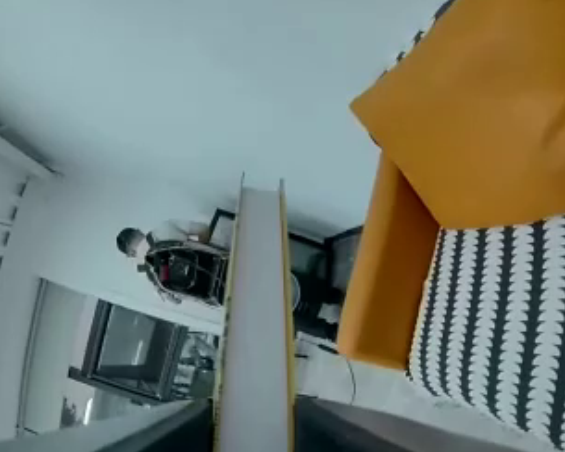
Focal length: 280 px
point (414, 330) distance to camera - 57.3 cm
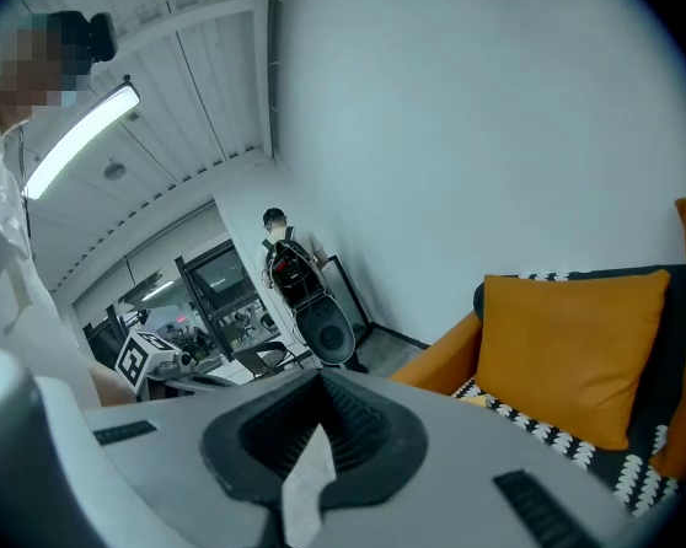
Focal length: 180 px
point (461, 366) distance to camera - 57.2 cm
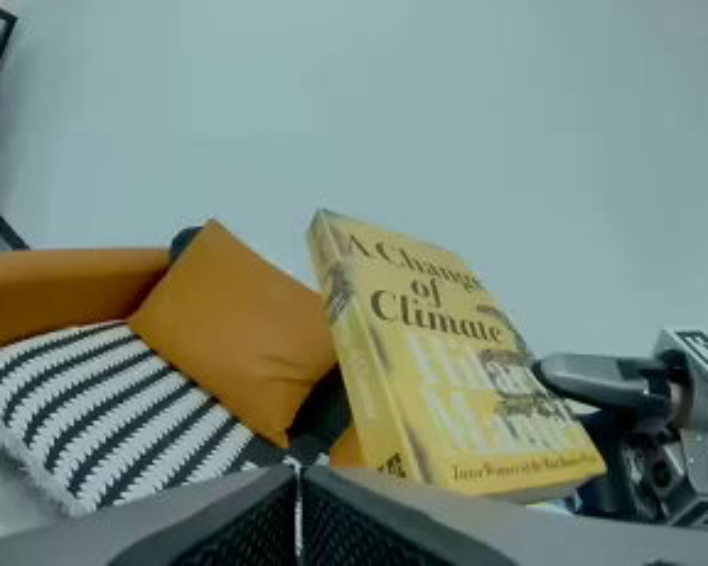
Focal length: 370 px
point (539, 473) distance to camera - 17.9 cm
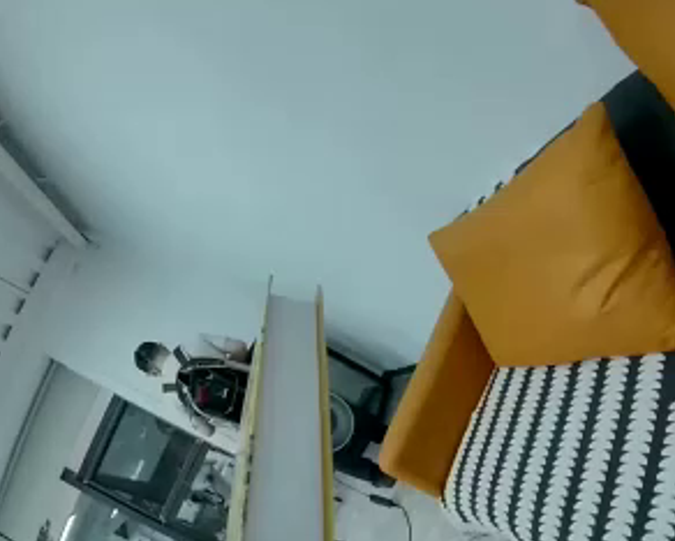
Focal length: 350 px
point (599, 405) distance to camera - 44.5 cm
